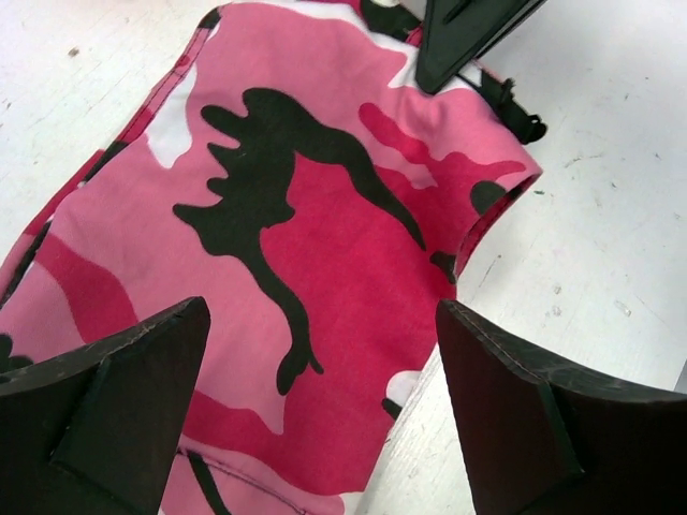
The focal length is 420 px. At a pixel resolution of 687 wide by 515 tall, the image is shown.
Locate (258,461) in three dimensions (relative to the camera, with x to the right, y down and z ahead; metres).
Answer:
(-0.039, 0.101, 0.210)

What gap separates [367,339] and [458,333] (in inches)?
4.75

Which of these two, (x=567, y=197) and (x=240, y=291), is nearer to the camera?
(x=240, y=291)

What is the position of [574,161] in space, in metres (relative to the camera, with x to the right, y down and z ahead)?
(0.184, -0.077, 0.322)

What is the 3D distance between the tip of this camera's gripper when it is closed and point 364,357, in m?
0.098

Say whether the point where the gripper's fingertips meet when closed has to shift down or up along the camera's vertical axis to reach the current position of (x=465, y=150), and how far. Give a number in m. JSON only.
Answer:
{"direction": "up", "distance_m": 0.073}

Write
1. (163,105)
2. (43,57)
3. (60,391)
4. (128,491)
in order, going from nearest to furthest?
(60,391)
(128,491)
(163,105)
(43,57)

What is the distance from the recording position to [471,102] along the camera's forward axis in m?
0.220

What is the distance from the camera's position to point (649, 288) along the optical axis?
307mm

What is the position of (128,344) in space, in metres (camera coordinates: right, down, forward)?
(-0.049, 0.020, 0.099)

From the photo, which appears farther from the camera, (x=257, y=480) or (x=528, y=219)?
(x=528, y=219)

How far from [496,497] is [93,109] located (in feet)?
1.030

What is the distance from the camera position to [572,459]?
0.063 m

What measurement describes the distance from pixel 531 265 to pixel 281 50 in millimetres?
219

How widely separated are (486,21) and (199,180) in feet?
0.567

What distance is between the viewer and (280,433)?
217mm

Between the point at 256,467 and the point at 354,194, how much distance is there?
15.8cm

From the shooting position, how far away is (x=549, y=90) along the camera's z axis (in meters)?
0.333

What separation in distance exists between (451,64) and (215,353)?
19.5 cm

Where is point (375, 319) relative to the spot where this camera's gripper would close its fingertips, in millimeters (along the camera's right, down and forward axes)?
(28, 17, 95)

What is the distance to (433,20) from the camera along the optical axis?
0.217 metres

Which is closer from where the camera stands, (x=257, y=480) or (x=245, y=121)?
(x=257, y=480)

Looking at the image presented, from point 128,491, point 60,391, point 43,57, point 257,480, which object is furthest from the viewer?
point 43,57

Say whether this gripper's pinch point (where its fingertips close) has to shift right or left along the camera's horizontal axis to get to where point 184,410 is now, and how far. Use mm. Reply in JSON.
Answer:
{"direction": "left", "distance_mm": 42}

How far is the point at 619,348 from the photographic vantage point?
293 mm

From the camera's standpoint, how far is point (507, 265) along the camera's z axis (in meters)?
0.296

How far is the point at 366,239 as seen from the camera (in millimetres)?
255
